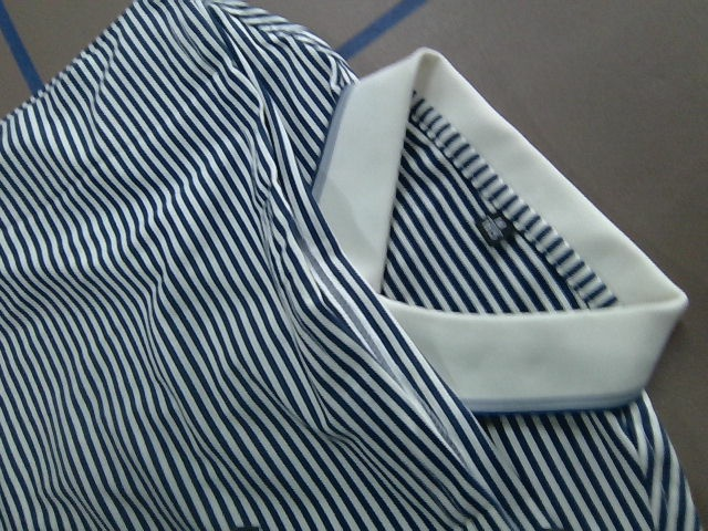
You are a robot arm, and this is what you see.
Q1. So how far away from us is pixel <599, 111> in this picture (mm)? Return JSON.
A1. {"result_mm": 230}

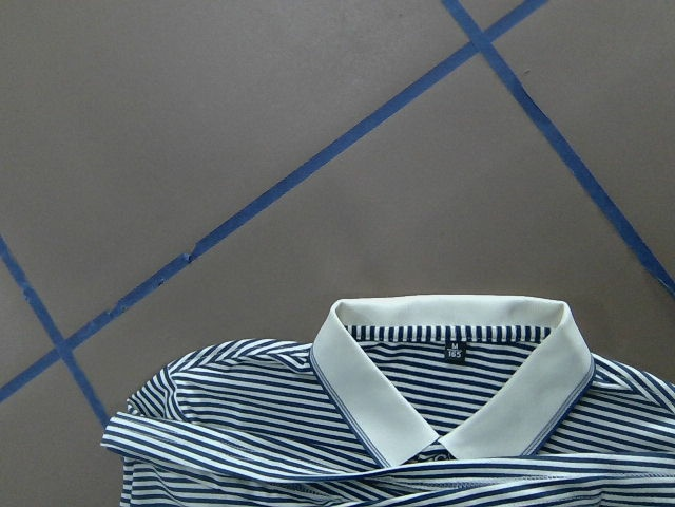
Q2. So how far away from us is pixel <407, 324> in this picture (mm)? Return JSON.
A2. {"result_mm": 336}

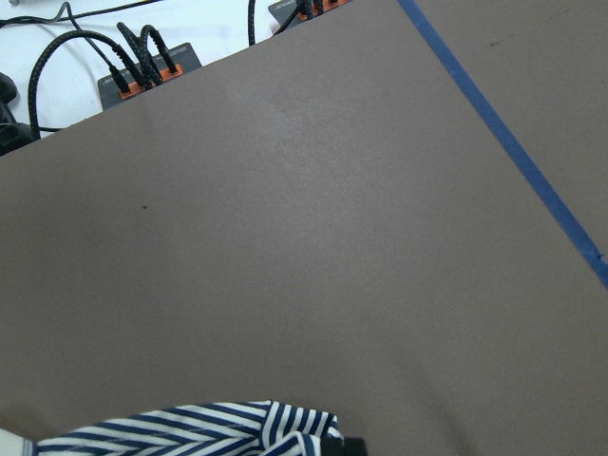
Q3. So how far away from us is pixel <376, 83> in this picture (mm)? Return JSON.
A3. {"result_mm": 289}

